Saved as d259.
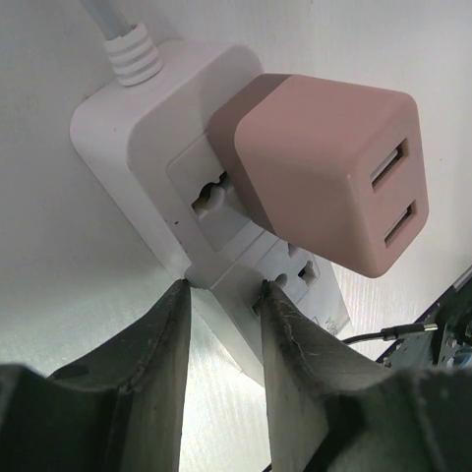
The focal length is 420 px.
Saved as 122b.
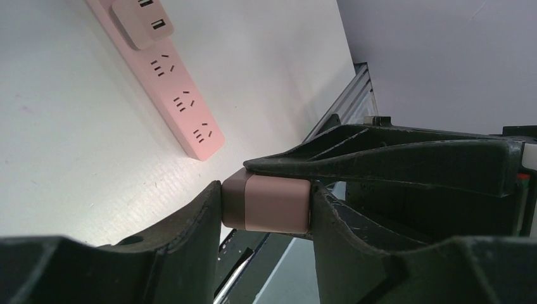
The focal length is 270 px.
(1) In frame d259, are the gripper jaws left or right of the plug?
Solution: left
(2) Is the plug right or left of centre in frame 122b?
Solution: left
